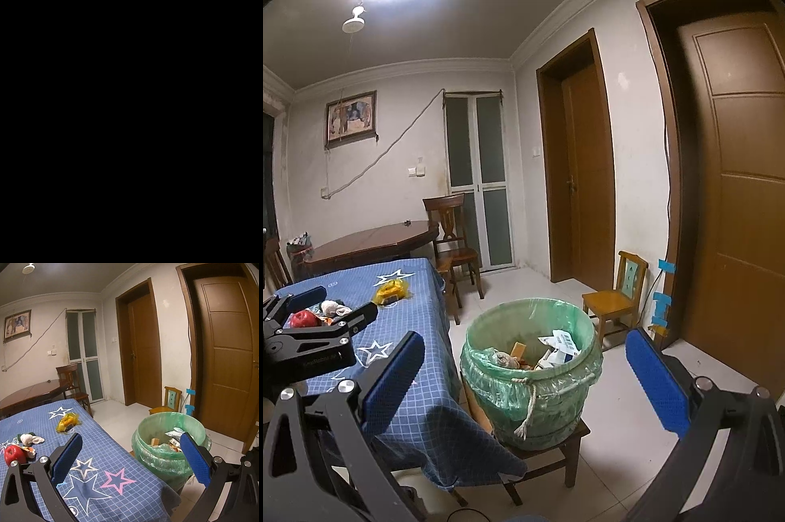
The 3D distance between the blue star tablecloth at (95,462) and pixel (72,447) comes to 21cm.
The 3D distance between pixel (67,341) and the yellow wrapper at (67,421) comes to 210cm.
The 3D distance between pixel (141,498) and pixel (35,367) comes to 236cm.
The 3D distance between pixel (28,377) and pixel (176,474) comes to 240cm.
